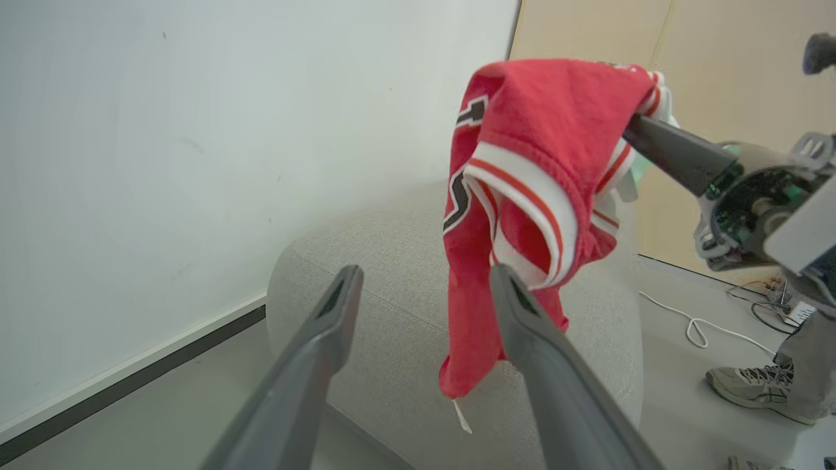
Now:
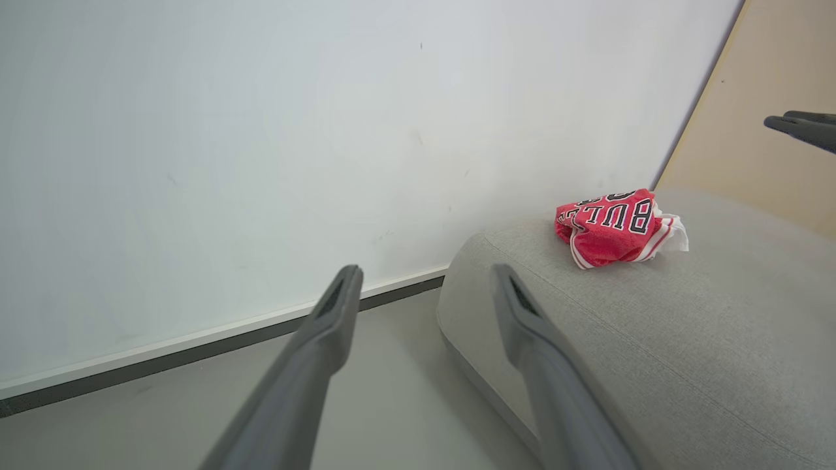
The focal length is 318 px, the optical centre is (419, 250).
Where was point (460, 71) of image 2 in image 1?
[233, 65]
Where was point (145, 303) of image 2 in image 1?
out of view
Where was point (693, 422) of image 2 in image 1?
[504, 395]
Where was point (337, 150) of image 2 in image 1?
[71, 176]
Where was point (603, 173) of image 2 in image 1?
[429, 161]
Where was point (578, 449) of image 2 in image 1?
on the gripper
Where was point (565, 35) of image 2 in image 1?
[354, 25]
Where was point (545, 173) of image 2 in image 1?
[371, 168]
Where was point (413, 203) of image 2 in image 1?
[215, 224]
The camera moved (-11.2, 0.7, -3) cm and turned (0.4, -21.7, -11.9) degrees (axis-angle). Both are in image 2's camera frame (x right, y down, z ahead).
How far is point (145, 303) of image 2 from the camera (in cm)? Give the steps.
Match in image 1: out of view, so can't triangulate
Depth by eye ≈ 51.2 cm
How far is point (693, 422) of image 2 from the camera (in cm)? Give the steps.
Match in image 1: (504, 395)
Lens distortion: too large to triangulate
Depth by eye ≈ 31.9 cm
